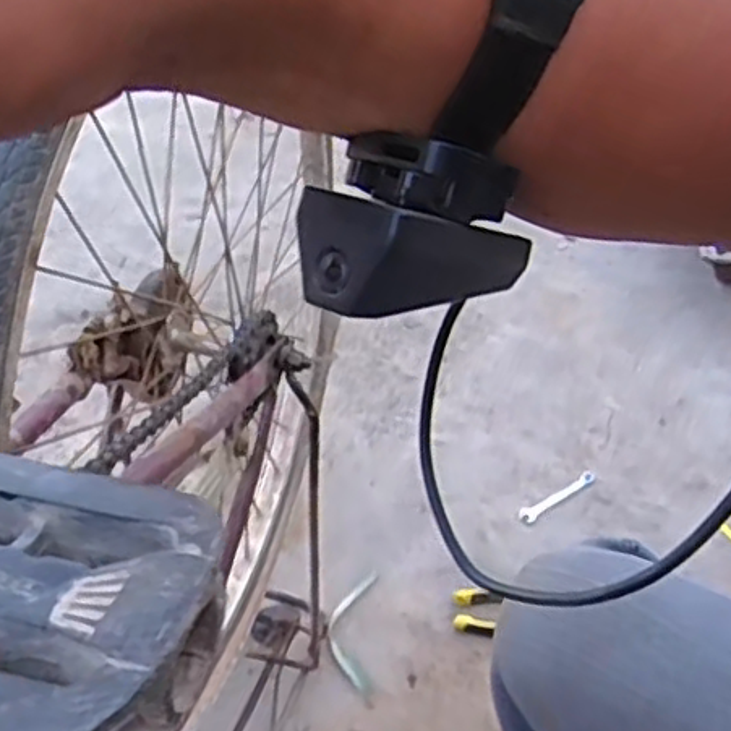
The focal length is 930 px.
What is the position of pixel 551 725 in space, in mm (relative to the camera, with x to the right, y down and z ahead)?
(105, 201, 533)

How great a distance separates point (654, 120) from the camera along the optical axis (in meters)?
0.249

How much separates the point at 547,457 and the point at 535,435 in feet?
0.168

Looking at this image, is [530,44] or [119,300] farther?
[119,300]

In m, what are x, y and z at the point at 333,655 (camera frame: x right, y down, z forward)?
(-0.033, 0.298, 0.976)

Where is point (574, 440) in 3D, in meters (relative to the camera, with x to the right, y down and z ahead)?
(0.270, 0.095, 1.202)

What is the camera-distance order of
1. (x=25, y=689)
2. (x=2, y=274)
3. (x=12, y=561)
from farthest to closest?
(x=2, y=274) → (x=12, y=561) → (x=25, y=689)

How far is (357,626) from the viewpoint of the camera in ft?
3.286

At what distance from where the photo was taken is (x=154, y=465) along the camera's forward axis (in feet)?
1.810

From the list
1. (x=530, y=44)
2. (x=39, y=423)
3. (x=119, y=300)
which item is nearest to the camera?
(x=530, y=44)

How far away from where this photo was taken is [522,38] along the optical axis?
0.218 m

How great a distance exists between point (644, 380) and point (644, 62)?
1.028m

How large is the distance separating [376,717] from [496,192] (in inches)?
32.56

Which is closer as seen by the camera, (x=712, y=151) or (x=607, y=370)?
(x=712, y=151)

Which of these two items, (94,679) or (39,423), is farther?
(39,423)

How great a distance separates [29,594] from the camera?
18.8 centimetres

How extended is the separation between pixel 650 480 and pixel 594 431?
0.327 ft

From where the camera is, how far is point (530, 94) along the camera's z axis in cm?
23.2

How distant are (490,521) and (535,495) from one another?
0.064 m

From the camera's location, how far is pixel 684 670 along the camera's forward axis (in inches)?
19.30

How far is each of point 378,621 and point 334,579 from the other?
6.5 cm

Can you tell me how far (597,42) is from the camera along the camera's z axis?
9.12 inches

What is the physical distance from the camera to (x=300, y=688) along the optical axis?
957 millimetres
